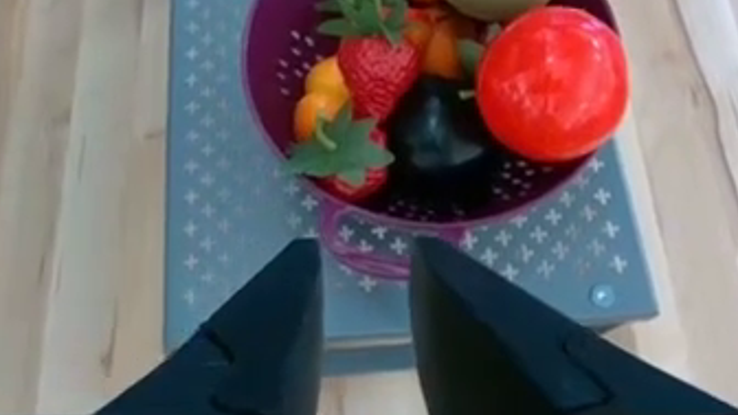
### Always grabbing the leftmost remaining item in view, which of the pink-red ball or the dark round fruit at (x=438, y=124) gets picked second?
the pink-red ball

### A person facing toward the camera: which side of the pink-red ball is the dark round fruit at (x=438, y=124) on for them, right or left?
right

